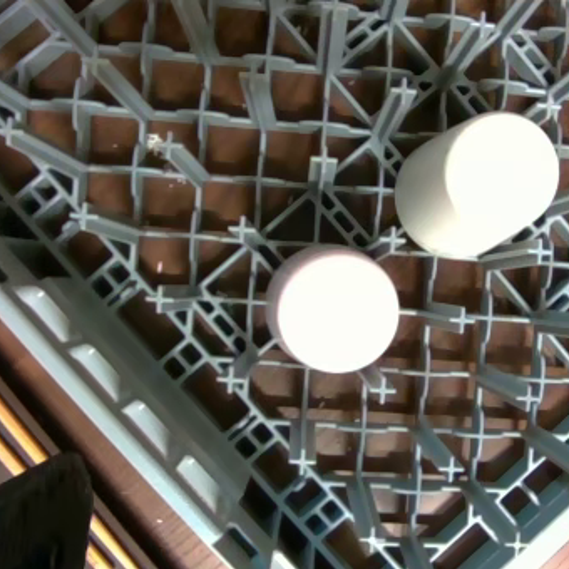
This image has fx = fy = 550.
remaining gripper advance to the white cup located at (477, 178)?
7.4 in

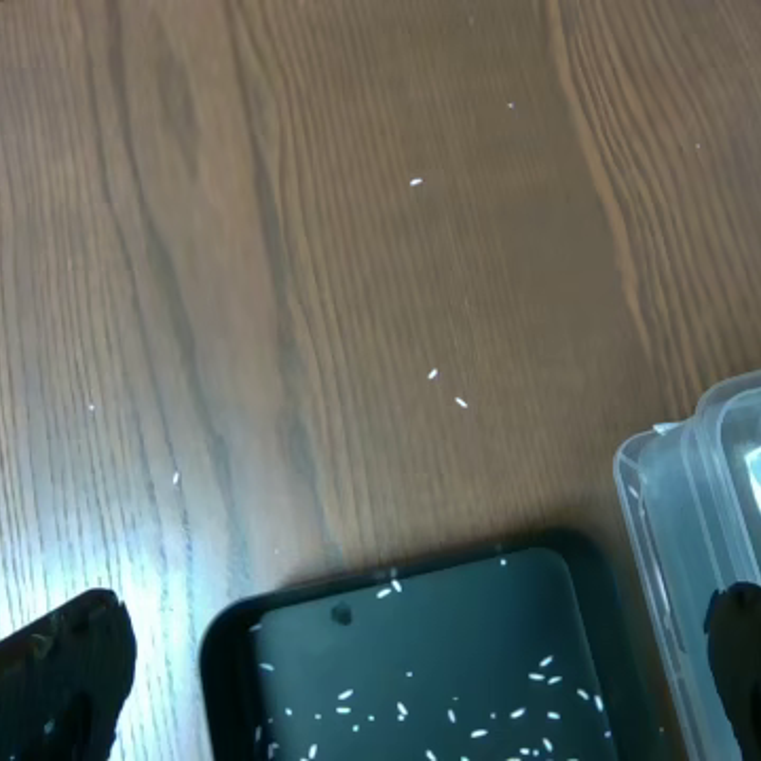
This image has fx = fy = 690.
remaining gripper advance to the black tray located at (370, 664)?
6.4 in

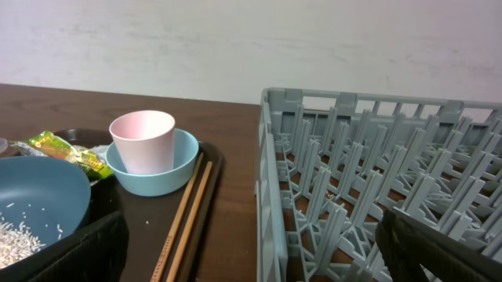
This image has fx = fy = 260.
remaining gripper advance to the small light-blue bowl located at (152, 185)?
7.4 in

